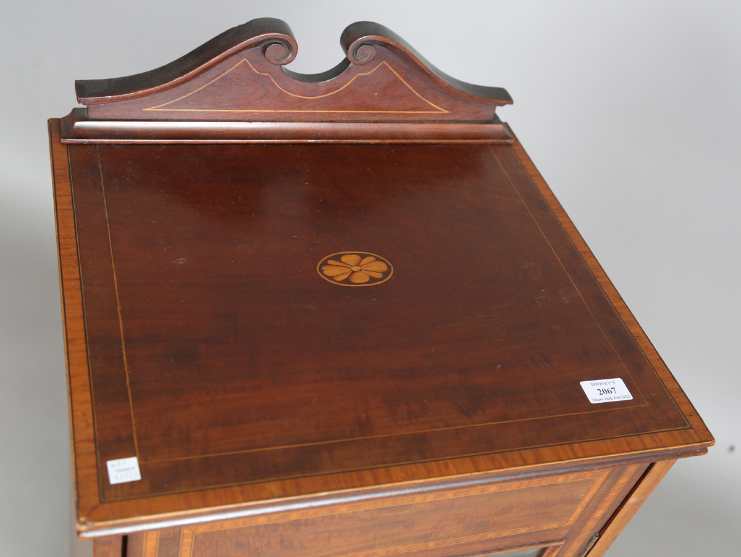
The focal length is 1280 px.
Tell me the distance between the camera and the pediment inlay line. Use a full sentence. The distance between the camera and the pediment inlay line comes out to 116.3 cm.
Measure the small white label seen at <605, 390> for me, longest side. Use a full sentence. The estimated length of the small white label seen at <605, 390> is 3.7 cm.
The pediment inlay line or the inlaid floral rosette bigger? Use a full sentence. Between the inlaid floral rosette and the pediment inlay line, the bigger item is the pediment inlay line.
